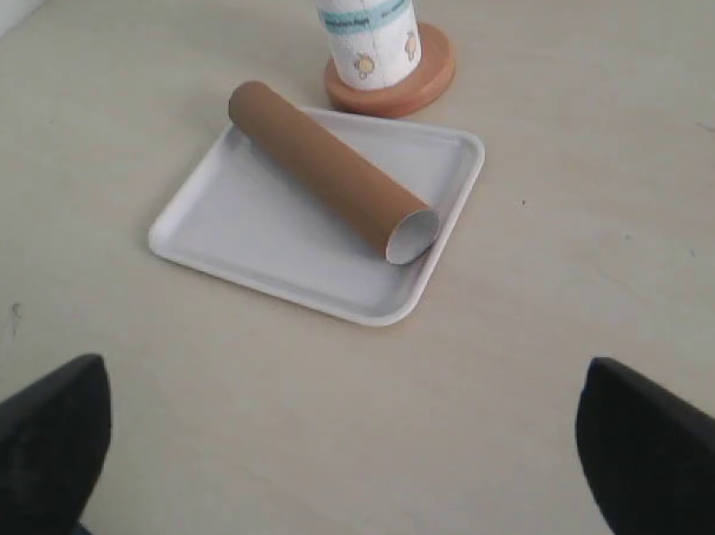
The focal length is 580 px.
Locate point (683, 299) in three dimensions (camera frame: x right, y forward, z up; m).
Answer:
(0.206, 0.373, -0.020)

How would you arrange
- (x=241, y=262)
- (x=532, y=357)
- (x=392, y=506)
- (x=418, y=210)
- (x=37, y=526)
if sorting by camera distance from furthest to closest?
(x=241, y=262) → (x=418, y=210) → (x=532, y=357) → (x=392, y=506) → (x=37, y=526)

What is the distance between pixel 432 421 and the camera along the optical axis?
371mm

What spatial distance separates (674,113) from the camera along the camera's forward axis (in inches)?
18.07

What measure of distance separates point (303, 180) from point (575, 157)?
0.218m

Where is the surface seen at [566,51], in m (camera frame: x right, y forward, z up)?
(0.192, 0.531, 0.199)

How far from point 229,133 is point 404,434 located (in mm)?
346

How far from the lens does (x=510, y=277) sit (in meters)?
0.414

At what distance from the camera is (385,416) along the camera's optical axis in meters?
0.380

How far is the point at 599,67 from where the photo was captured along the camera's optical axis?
0.508 metres

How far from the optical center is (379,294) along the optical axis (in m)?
0.432

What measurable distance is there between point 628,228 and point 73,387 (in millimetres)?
394

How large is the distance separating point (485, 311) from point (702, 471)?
319 millimetres

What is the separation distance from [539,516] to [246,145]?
16.12 inches

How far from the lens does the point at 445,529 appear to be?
0.335 meters

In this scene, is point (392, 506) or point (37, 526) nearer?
point (37, 526)

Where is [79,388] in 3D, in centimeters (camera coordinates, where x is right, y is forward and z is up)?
(-5.0, 10.5, -2.2)

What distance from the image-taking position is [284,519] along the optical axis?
36.2 centimetres

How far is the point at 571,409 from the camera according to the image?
1.160ft

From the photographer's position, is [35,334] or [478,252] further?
[35,334]

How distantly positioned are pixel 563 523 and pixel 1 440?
309mm

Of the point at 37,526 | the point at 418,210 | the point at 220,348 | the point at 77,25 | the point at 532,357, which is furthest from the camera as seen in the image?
the point at 77,25

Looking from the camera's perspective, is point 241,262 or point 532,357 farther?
point 241,262
